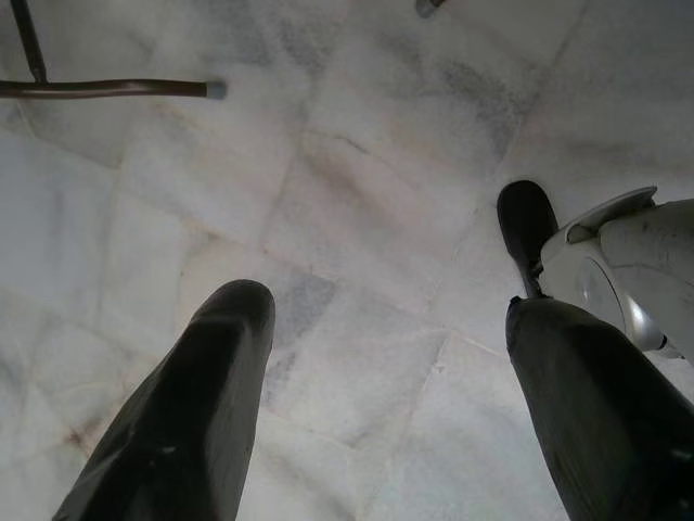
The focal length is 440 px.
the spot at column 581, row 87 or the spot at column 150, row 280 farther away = The spot at column 150, row 280.
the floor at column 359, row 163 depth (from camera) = 64.9 cm.
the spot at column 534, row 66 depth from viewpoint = 57.9 cm.
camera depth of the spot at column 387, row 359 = 68.3 cm.
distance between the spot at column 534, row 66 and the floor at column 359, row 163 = 26.7 cm.
